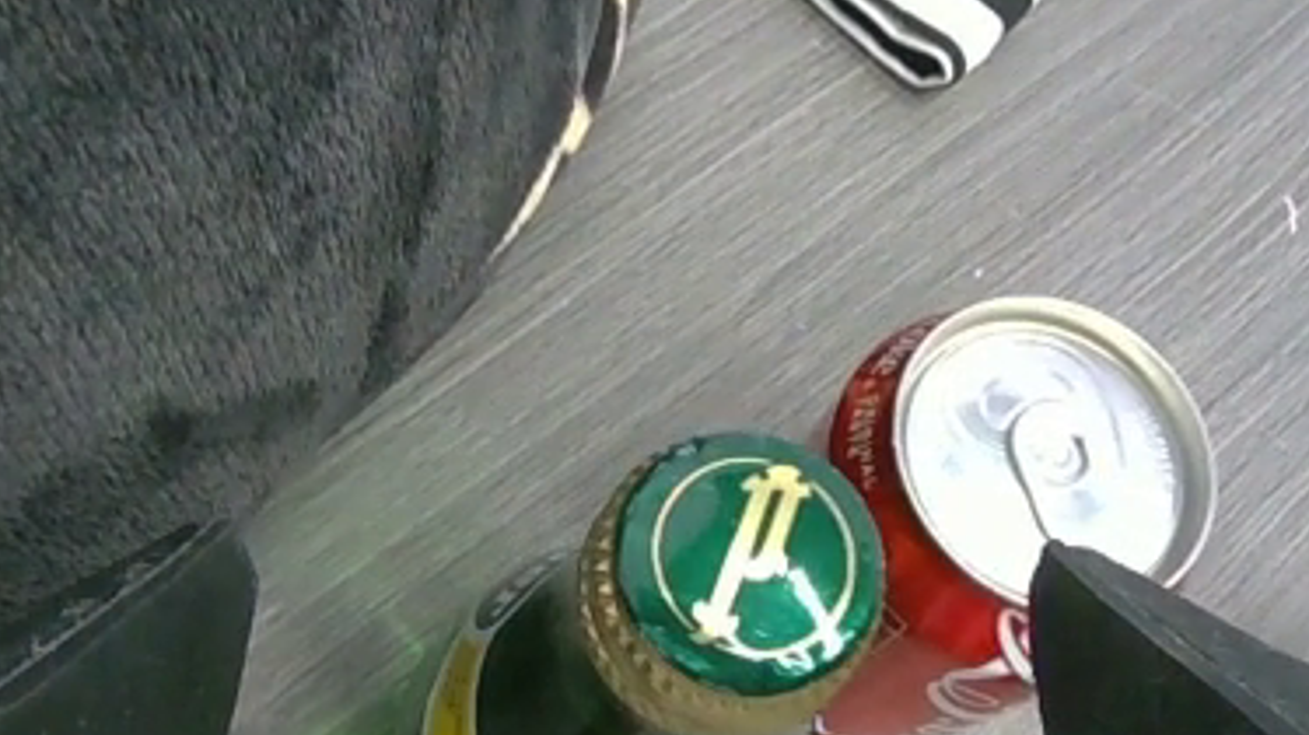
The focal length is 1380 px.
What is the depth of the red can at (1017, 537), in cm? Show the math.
Actual size ≈ 6.6 cm
Endpoints: (1011, 705), (1026, 299)
Apparent size = √((1026 − 1011)² + (705 − 299)²) = 406 px
Depth = focal length × actual size ÷ apparent size = 1380 × 6.6 ÷ 406 = 22.4 cm
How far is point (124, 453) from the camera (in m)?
0.16
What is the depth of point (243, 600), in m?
0.15
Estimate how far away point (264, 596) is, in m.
0.30
